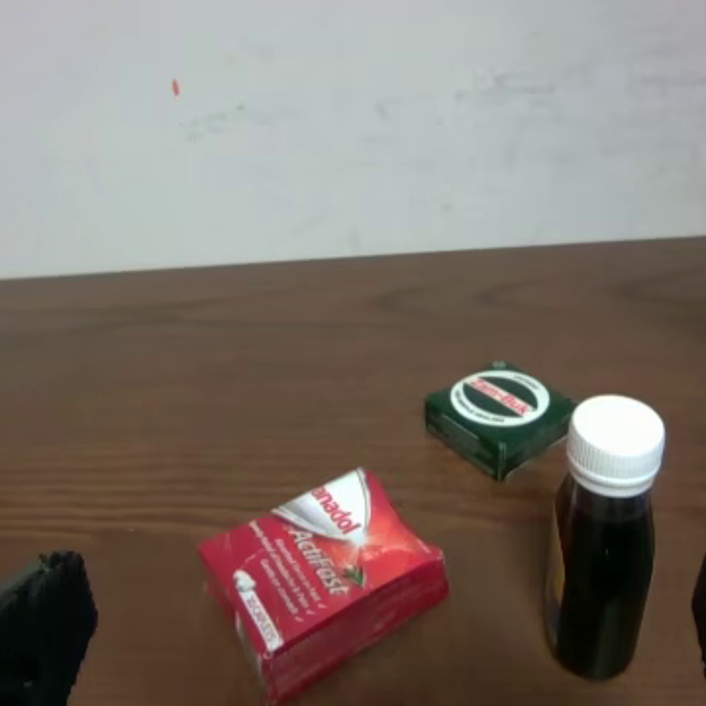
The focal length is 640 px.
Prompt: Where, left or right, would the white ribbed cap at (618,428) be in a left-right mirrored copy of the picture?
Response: left

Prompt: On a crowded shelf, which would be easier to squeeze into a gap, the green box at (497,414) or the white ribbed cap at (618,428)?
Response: the white ribbed cap

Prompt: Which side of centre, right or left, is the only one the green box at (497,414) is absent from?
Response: left

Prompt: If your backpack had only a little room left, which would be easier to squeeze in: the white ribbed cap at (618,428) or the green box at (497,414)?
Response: the white ribbed cap

